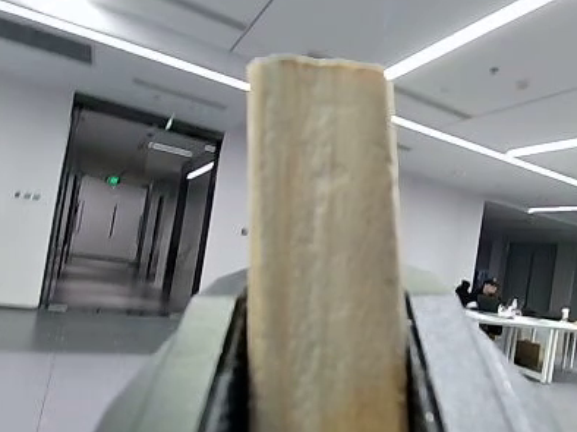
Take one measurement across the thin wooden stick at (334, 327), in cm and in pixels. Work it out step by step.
Actual span ~ 2.4 cm
Edge pixels: (247, 329), (404, 326)
Span in the image = sqrt((404 - 247)**2 + (329 - 326)**2) = 157 px
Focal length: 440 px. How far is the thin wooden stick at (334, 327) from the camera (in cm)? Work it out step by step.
Depth = focal length * actual span / span in the image = 440 * 2.4 / 157 = 6.7 cm
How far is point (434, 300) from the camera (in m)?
0.074
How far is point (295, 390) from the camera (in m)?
0.064
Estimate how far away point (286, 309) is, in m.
0.065
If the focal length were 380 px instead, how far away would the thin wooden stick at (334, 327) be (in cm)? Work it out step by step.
Depth = focal length * actual span / span in the image = 380 * 2.4 / 157 = 5.8 cm
